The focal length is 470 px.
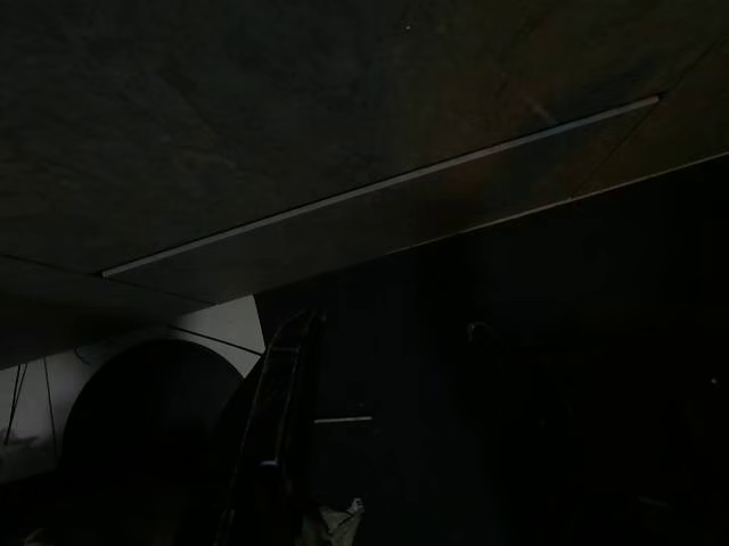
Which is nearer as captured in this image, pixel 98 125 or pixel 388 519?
pixel 98 125

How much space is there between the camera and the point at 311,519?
2.059 feet

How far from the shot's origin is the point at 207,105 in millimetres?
226

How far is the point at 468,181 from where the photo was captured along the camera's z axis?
1.398ft

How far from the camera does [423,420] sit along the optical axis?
2.150 feet

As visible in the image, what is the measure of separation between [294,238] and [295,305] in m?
0.264

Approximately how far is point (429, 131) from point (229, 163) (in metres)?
0.133

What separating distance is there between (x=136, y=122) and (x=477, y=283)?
0.538 m

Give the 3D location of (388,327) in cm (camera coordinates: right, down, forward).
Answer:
(3.3, 8.2, 68.3)

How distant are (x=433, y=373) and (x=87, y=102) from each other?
1.827 ft

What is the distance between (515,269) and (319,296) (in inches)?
11.59

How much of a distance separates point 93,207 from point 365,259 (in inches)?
16.22

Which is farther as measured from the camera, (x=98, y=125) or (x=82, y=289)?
(x=82, y=289)

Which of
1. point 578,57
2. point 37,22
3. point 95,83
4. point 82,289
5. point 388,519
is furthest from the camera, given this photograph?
point 388,519

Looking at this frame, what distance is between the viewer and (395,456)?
0.651 m

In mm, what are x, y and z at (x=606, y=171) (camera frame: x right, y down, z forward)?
(273, -115, 521)

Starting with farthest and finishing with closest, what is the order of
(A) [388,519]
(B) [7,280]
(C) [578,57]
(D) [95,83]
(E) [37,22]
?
(A) [388,519], (B) [7,280], (C) [578,57], (D) [95,83], (E) [37,22]

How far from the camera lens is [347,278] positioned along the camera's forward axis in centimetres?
70.1

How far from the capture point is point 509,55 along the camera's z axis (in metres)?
0.251

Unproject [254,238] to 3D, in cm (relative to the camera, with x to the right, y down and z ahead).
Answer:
(-10.4, -3.1, 42.5)

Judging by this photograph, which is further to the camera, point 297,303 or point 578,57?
point 297,303

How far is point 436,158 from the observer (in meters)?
0.357

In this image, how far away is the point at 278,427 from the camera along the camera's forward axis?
71 mm
